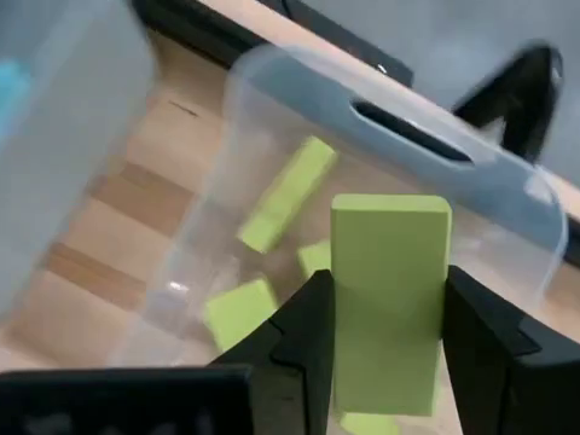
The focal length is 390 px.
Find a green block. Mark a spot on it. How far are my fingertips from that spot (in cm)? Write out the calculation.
Where the fingertips would meet: pixel (384, 285), depth ≈ 10.9 cm
Green block: pixel (297, 180), depth ≈ 19.0 cm
Forward = object depth − fingertip depth = 19.0 − 10.9 = 8.1 cm
Right of the fingertips ≈ -3.4 cm
Down from the fingertips ≈ -3.7 cm
Straight-line distance = √(forward² + right² + down²) = √(8.1² + (-3.4)² + (-3.7)²) = 9.5 cm
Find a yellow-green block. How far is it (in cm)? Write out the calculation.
Location: (244, 307)
Edge pixels: (211, 329), (272, 293)
Apparent span = √((272 − 211)² + (329 − 293)²) = 71 px
Physical span ≈ 3.3 cm
Depth = focal length × physical span / apparent span = 390 × 3.3 / 71 = 18.1 cm
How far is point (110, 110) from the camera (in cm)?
19.4
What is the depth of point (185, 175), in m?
0.218
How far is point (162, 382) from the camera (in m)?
0.035
